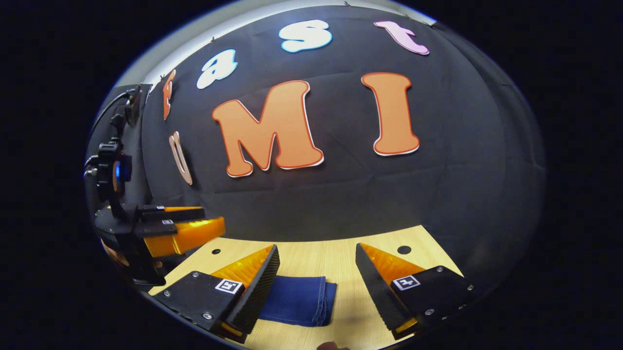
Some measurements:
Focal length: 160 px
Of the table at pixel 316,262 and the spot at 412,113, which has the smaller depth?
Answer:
The spot at 412,113.
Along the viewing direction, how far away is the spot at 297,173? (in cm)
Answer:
48.6 centimetres.
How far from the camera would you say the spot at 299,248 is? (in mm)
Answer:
597 millimetres.
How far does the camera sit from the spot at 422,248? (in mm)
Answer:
416 millimetres.
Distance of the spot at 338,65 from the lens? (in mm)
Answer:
356 millimetres.
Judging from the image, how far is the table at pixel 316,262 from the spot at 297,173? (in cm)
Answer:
36.7 centimetres.
